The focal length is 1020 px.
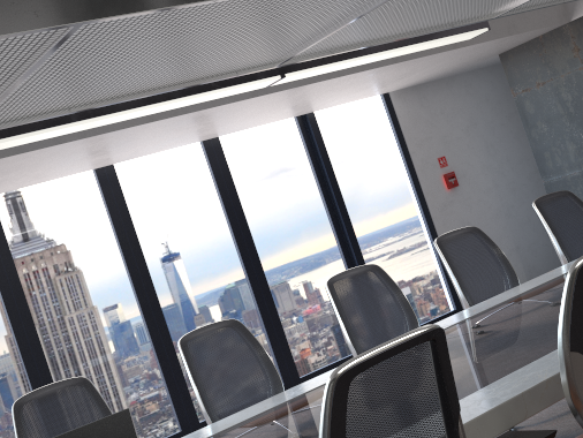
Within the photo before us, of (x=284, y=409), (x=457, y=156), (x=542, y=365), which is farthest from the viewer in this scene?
(x=457, y=156)

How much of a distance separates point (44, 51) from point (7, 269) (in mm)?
5493

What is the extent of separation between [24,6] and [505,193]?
9.25m

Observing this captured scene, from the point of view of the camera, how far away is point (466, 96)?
456 inches

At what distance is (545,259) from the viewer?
11.8 m

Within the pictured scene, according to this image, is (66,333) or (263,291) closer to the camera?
(66,333)

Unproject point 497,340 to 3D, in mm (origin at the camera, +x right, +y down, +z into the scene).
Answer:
(910, 538, 4547)

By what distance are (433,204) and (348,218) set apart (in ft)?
3.77

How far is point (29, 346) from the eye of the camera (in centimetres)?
843

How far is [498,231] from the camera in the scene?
11.5 meters

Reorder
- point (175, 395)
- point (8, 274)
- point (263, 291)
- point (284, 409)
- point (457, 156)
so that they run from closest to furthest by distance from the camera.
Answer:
1. point (284, 409)
2. point (8, 274)
3. point (175, 395)
4. point (263, 291)
5. point (457, 156)

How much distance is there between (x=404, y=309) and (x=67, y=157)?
2.93 meters

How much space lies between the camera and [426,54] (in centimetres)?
881

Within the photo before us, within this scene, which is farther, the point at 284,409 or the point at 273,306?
the point at 273,306

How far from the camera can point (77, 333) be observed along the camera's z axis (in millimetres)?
8688

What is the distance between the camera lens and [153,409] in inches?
352

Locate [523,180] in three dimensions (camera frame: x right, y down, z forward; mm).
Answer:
(2679, -447, 11825)

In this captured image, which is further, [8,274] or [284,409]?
[8,274]

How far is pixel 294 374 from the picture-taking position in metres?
9.76

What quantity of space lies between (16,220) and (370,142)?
3.90 meters

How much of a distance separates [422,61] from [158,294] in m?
3.14

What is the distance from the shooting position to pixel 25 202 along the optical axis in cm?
866

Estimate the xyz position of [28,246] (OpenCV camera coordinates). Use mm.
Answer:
(-2222, 228, 8598)
